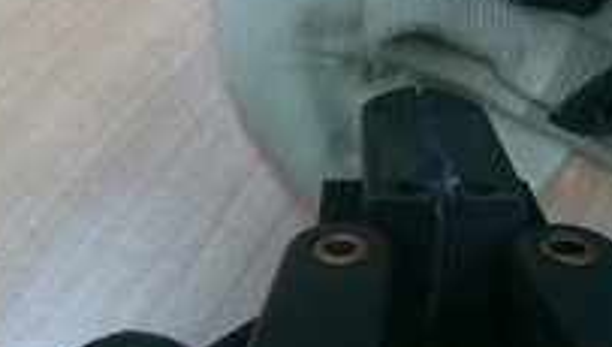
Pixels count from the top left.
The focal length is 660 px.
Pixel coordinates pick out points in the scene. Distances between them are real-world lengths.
The distance from the point at x=507, y=70 to the point at x=489, y=85 is 0.4 centimeters.
The range from the camera to the point at x=489, y=85 is 10.7 centimeters.
The z-distance from the camera to the point at x=233, y=19 is 12.8 centimeters.
The distance between the lens and the point at x=200, y=327 is 11.1 centimeters.
The distance separating the point at x=200, y=327 and the point at x=601, y=191 is roughly 7.2 centimeters.
From the lens, the point at x=164, y=46 is about 12.9 centimeters away.
